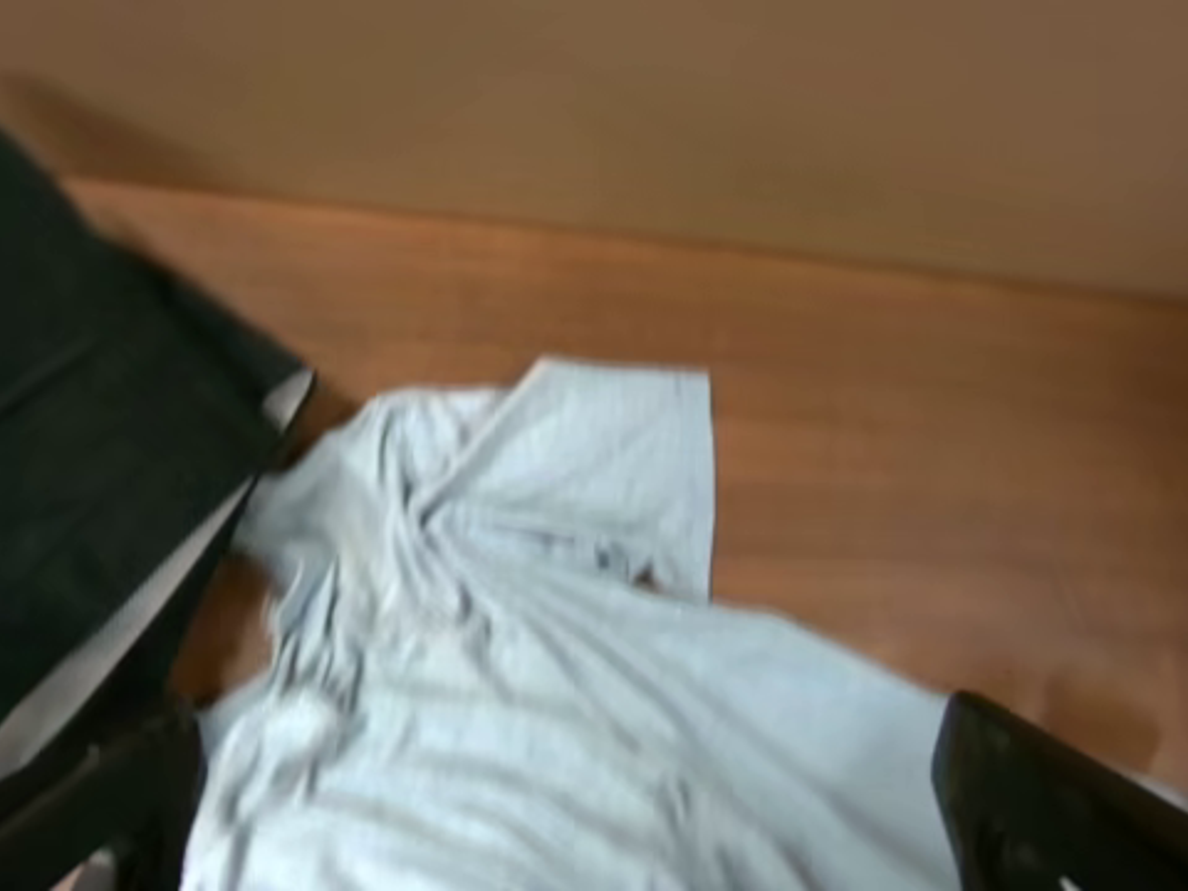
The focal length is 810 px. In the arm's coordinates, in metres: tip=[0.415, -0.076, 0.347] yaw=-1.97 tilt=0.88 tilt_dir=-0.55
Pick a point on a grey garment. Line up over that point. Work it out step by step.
Grey garment: pixel (520, 721)
Spot straight below the gripper: (443, 781)
Gap right in the picture ≈ 0.040 m
Gap up in the picture ≈ 0.031 m
Picture right, in the arm's axes = (cos(yaw), sin(yaw)) = (cos(-1.97), sin(-1.97)) = (-0.389, -0.921)
Picture up, in the arm's axes = (-sin(yaw), cos(yaw)) = (0.921, -0.389)
Move = gap right · picture right + gap up · picture up = 0.040 · (-0.389, -0.921) + 0.031 · (0.921, -0.389) = (0.013, -0.049) m
Goal = tip + move = (0.415, -0.076) + (0.013, -0.049) = (0.428, -0.125) m
Distance to move = √(0.013² + (-0.049)²) = 0.051 m
Lined up before moving (within 0.02 m)? 0.051 ≥ 0.02, so no
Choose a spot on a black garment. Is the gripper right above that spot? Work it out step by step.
Black garment: pixel (25, 429)
Spot straight below the gripper: (443, 781)
Gap right in the picture ≈ -0.191 m
Gap up in the picture ≈ 0.133 m
Picture right, in the arm's axes = (cos(yaw), sin(yaw)) = (cos(-1.97), sin(-1.97)) = (-0.389, -0.921)
Picture up, in the arm's axes = (-sin(yaw), cos(yaw)) = (0.921, -0.389)
Move = gap right · picture right + gap up · picture up = -0.191 · (-0.389, -0.921) + 0.133 · (0.921, -0.389) = (0.197, 0.124) m
Goal = tip + move = (0.415, -0.076) + (0.197, 0.124) = (0.612, 0.048) m
Distance to move = √(0.197² + 0.124²) = 0.233 m
Lined up (within 0.02 m)? 0.233 ≥ 0.02, so no
